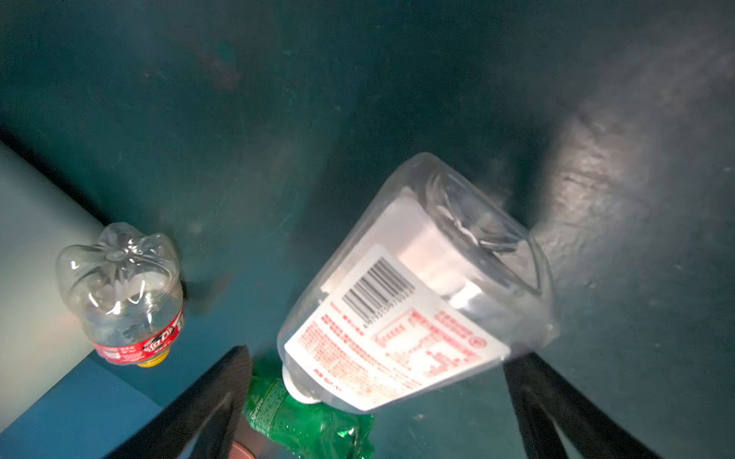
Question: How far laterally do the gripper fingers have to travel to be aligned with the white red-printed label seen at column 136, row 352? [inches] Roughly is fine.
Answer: Left by 7 inches

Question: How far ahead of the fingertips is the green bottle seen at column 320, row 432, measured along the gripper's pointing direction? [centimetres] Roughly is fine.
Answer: 4 centimetres

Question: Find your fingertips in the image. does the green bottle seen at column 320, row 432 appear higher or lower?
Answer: Lower

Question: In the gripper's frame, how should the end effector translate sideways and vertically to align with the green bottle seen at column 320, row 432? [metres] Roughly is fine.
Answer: Left by 0.04 metres, down by 0.14 metres

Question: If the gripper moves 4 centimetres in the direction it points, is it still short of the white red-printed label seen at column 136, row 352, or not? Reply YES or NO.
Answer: YES

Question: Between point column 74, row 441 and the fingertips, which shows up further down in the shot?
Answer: Point column 74, row 441

